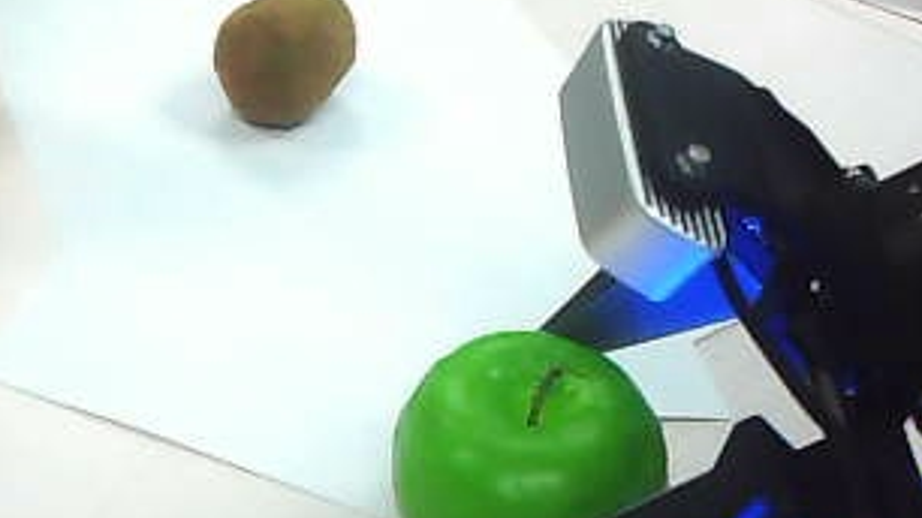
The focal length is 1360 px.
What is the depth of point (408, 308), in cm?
52.0
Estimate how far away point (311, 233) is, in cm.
55.1
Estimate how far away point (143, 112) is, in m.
0.610
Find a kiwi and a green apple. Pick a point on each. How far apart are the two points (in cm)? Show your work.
Kiwi: at (284, 46), depth ≈ 58.7 cm
Green apple: at (525, 438), depth ≈ 37.9 cm
Gap across the image ≈ 13.9 cm
Depth gap = 58.7 − 37.9 = 20.8 cm
Total distance = √(gap across the image² + depth gap²) = √(13.9² + 20.8²) = 25.0 cm
